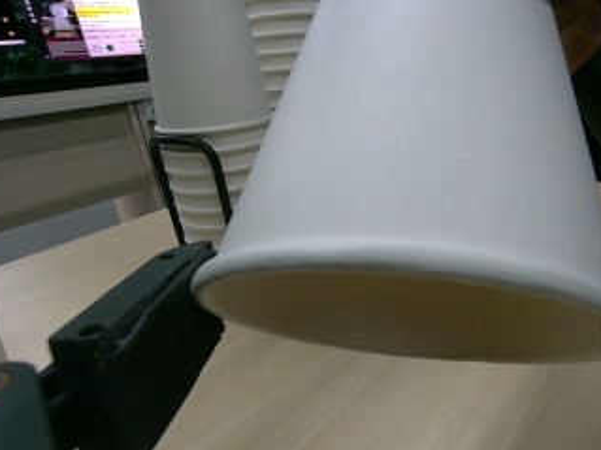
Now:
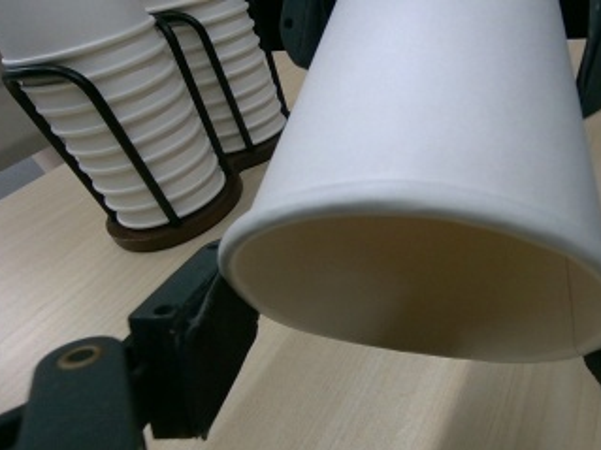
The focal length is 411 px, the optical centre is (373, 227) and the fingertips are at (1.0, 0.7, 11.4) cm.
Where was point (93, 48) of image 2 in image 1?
[228, 129]
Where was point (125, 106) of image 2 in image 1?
[236, 178]
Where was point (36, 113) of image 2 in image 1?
[163, 171]
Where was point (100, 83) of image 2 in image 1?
[224, 157]
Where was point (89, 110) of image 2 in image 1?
[207, 176]
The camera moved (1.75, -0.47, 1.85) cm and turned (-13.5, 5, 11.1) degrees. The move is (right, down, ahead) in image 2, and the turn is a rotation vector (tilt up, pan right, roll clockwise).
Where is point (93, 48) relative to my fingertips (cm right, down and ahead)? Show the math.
Same point in image 1: (228, 129)
Lens distortion: small
With the camera's turn undone = (228, 129) rotated by (13.5, -5, -11.1) degrees = (144, 51)
Disparity in x = 144 - 93 = 51 px
Pixels from centre = 144 - 373 = -229 px
Depth = (focal length * move right - pixels from centre * move ahead) / disparity = (411 * 1.75 - (-229) * 1.85) / 51 = (719.25 - (-423.65)) / 51 = 1142.9 / 51 = 22.4 cm
Right of the camera ~ -15.5 cm
Down from the camera ~ -9.9 cm
Offset = (right, down, depth) - fingertips = (-15.5, -9.9, 22.4) - (1.0, 0.7, 11.4) = (-16.5, -10.6, 11.0) cm
Between the fingers? no
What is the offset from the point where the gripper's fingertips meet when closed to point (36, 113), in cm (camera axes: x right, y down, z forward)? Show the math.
Same point in image 1: (163, 171)
Lens distortion: small
With the camera's turn undone = (163, 171) rotated by (13.5, -5, -11.1) degrees = (85, 113)
Disparity in x = 85 - 36 = 49 px
Pixels from centre = 85 - 373 = -288 px
Depth = (focal length * move right - pixels from centre * move ahead) / disparity = (411 * 1.75 - (-288) * 1.85) / 49 = (719.25 - (-532.8)) / 49 = 1252.05 / 49 = 25.6 cm
Right of the camera ~ -21.2 cm
Down from the camera ~ -7.1 cm
Offset = (right, down, depth) - fingertips = (-21.2, -7.1, 25.6) - (1.0, 0.7, 11.4) = (-22.2, -7.8, 14.2) cm
Between the fingers? no
